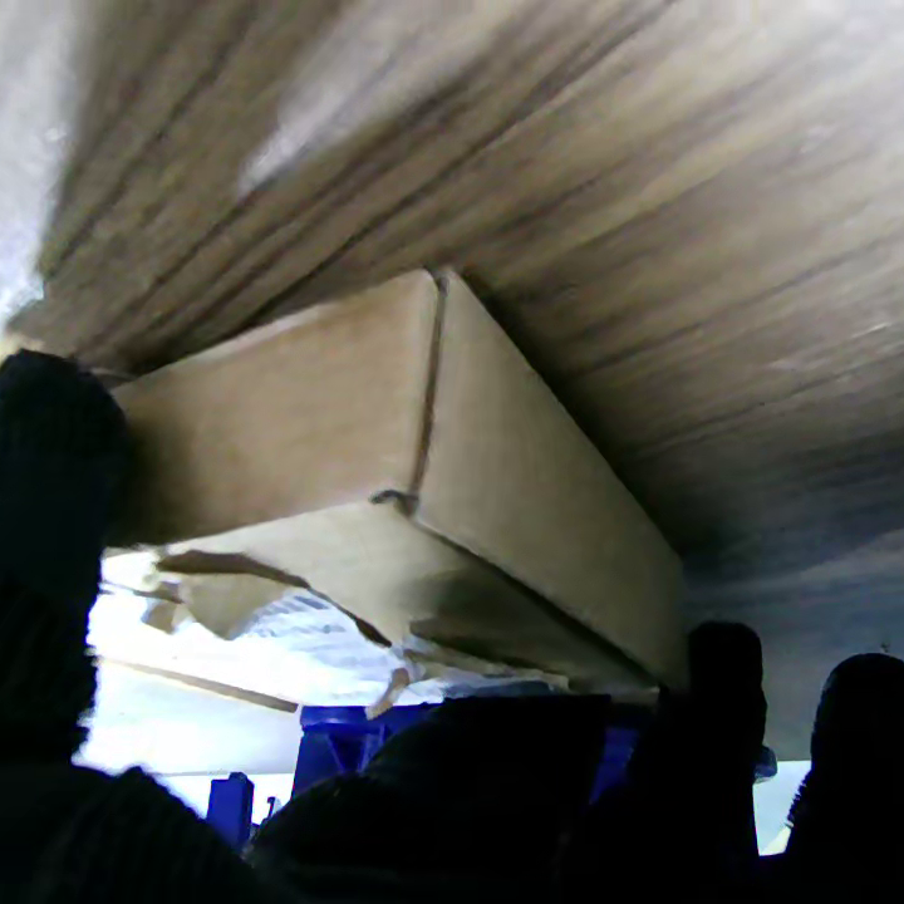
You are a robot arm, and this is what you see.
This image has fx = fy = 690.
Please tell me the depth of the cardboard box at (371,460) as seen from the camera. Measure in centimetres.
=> 6.7 cm
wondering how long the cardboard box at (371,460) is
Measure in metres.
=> 0.082 m
